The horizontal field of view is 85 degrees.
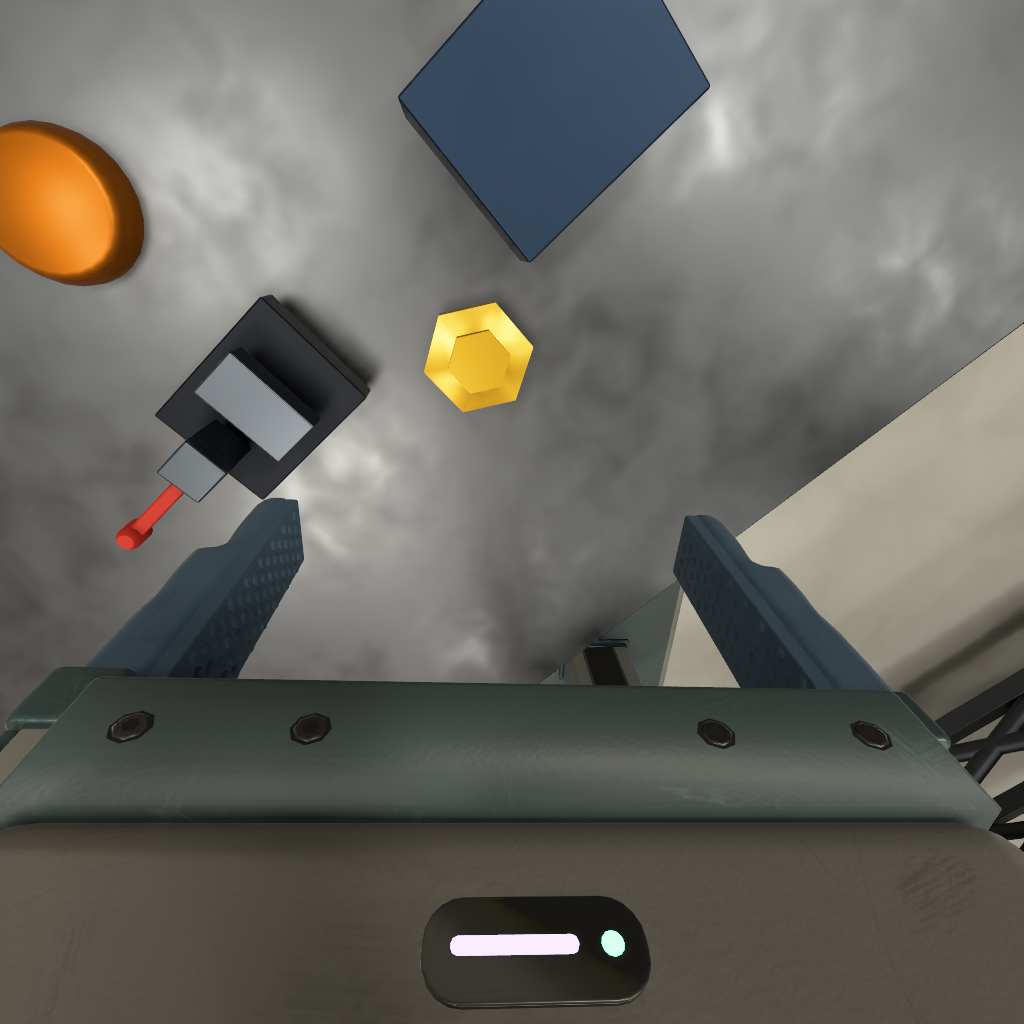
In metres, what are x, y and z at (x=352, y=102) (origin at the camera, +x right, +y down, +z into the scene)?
(-0.122, -0.312, 0.422)

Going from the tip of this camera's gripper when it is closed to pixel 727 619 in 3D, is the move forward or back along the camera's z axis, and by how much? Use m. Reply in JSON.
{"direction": "back", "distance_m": 0.031}

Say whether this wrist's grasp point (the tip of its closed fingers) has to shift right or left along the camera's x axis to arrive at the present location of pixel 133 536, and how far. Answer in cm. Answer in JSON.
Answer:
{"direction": "left", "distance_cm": 28.7}

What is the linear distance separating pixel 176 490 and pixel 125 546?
0.203 feet

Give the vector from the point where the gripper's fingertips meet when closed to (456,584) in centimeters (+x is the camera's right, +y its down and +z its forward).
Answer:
(-5.7, 7.3, 45.3)

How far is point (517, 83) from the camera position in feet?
1.159

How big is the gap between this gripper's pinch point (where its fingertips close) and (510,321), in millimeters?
361

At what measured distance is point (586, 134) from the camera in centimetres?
36.9

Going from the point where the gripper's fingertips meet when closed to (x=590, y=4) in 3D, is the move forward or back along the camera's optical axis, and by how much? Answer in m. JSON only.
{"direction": "forward", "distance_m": 0.176}

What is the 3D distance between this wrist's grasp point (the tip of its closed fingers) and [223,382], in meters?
0.349

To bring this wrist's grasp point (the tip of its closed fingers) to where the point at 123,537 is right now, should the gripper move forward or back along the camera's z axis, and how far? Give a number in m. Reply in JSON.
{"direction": "forward", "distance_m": 0.261}

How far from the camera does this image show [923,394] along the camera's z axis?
0.570 meters

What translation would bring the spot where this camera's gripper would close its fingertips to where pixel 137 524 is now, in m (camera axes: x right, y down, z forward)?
(-0.286, 0.002, 0.266)

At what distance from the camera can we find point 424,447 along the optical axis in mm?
545

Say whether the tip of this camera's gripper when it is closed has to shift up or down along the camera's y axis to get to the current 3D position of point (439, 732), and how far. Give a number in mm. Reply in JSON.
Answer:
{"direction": "down", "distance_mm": 20}

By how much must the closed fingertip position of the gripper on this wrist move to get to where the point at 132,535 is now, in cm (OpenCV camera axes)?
(-28.8, 1.1, 26.3)

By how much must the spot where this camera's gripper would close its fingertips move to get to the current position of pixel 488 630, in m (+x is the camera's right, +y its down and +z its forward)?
(-0.022, 0.132, 0.485)

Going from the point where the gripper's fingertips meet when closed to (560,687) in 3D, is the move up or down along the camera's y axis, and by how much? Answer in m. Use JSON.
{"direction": "down", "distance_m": 0.017}
